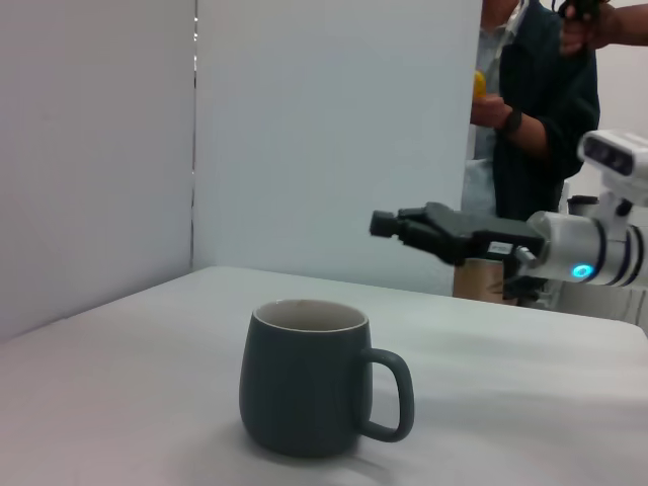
Q1. What distance separates the spot at pixel (379, 149) from the spot at pixel (602, 273)? Answer in cm. Return JSON.
A1. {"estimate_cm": 47.6}

Q2. Which one is farther, camera-wise: the spot at pixel (318, 272) or the spot at pixel (134, 51)? Return JSON.
A2. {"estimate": "spot at pixel (318, 272)"}

Q3. Could you figure out which of the spot at pixel (602, 273) and the spot at pixel (379, 149) is farther away? Return JSON.
A3. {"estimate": "spot at pixel (379, 149)"}

Q4. Distance from the spot at pixel (210, 340) to the spot at pixel (316, 307)? Answer in cm. Return JSON.
A4. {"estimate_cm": 19.9}

Q5. Can you tell how far the spot at pixel (436, 351) is from the camera? Answer in cm. Return JSON.
A5. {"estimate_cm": 63.4}

Q6. Next: the spot at pixel (316, 307) or the spot at pixel (210, 340), which is closer to the camera? Return JSON.
A6. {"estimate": "spot at pixel (316, 307)"}

